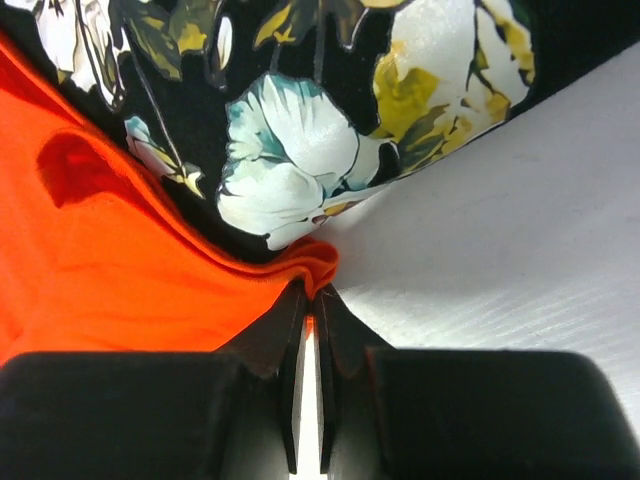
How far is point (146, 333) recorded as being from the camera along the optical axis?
17.5 cm

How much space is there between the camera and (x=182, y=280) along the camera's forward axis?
5.95 inches

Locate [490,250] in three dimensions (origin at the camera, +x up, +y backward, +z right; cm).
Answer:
(-0.4, -11.7, 5.1)

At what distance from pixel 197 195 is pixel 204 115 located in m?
0.024

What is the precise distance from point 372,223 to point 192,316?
0.085 metres

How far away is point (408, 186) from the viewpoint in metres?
0.116

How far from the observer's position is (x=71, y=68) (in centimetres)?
10.9

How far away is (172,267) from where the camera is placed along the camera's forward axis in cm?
14.9

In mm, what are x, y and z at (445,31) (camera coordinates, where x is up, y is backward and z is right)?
(34, -64, 21)

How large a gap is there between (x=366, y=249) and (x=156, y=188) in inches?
2.73

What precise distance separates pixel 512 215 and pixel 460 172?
19 millimetres

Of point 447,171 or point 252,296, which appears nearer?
point 447,171

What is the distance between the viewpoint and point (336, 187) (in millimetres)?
94

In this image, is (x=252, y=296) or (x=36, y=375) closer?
(x=36, y=375)

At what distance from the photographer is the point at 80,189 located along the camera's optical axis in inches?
4.84

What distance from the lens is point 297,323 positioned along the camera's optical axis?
0.101 meters

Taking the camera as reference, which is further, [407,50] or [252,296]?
[252,296]

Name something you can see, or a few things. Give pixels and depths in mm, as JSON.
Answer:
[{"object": "orange hem", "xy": [318, 262], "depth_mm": 133}, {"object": "black floral t-shirt", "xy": [290, 150], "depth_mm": 90}]
